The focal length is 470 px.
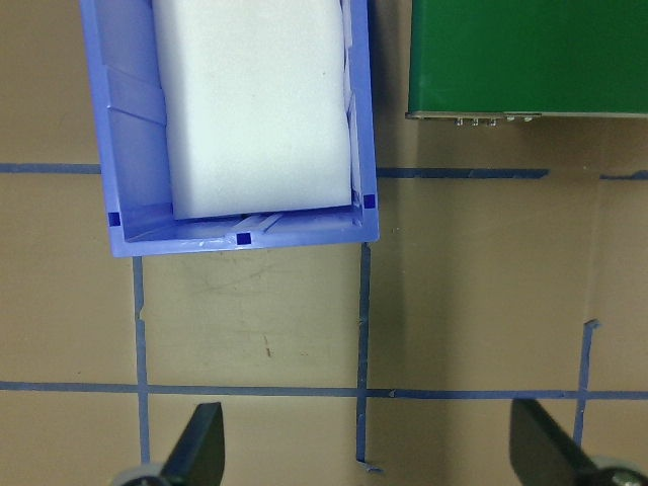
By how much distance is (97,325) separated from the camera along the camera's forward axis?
514 mm

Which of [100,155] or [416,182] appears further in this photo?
[416,182]

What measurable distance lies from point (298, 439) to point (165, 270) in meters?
0.240

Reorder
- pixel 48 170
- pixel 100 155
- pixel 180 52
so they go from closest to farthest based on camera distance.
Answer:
pixel 100 155, pixel 180 52, pixel 48 170

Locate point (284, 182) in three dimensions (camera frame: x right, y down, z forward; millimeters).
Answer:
(-42, -58, 447)

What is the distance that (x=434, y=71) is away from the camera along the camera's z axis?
1.294 feet

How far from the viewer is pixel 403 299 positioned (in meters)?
0.500

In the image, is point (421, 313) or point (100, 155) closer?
point (100, 155)

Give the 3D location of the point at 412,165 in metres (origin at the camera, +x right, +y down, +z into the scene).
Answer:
(0.086, -0.079, 0.477)

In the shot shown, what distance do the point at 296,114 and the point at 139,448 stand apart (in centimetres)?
41.4

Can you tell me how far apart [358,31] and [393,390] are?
0.366m

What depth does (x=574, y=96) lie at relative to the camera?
0.394 metres

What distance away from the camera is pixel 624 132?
46.7 centimetres

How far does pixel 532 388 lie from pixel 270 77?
424mm

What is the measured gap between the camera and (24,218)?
49.7cm

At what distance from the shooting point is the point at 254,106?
0.435m

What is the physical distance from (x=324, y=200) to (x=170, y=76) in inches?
7.19

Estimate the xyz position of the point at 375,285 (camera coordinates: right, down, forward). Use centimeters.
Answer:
(5.0, 4.4, 49.9)

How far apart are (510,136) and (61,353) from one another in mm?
535

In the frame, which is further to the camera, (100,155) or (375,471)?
(375,471)

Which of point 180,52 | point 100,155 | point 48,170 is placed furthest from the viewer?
point 48,170

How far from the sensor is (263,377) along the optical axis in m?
0.519

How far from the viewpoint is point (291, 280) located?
500 millimetres
